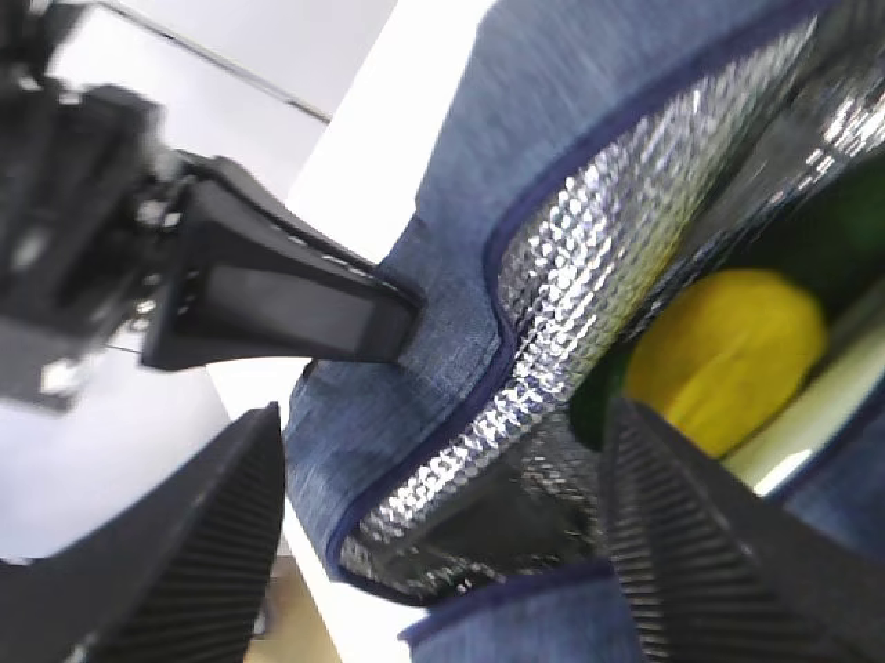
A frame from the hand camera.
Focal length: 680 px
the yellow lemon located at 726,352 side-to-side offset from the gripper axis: right: 0.077 m
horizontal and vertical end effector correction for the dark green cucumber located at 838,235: right: 0.127 m / up: 0.005 m
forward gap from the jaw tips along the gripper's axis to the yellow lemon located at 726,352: 0.056 m
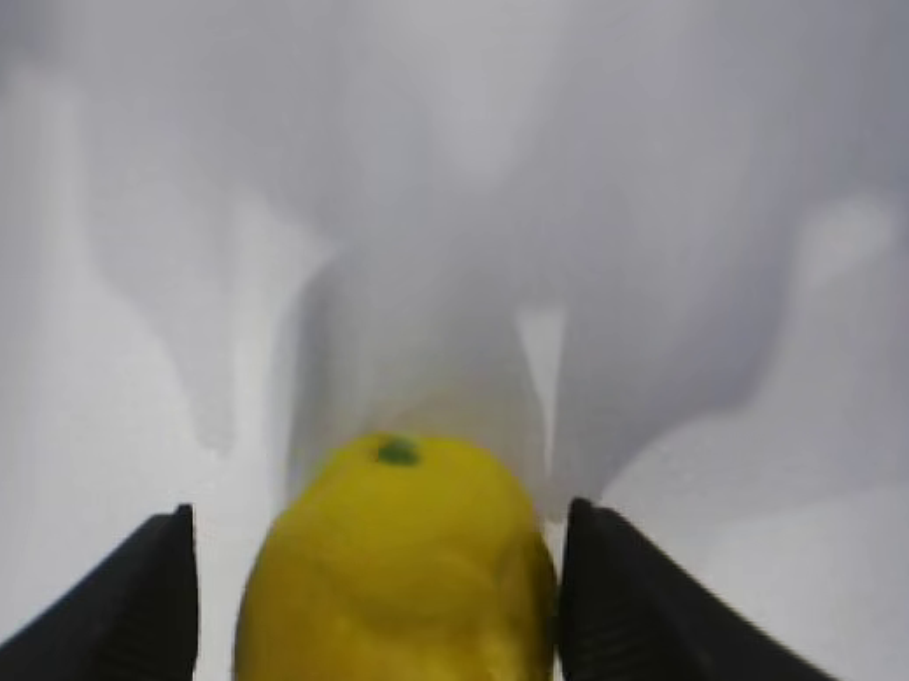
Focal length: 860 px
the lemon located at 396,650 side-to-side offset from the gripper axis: right: 0.002 m
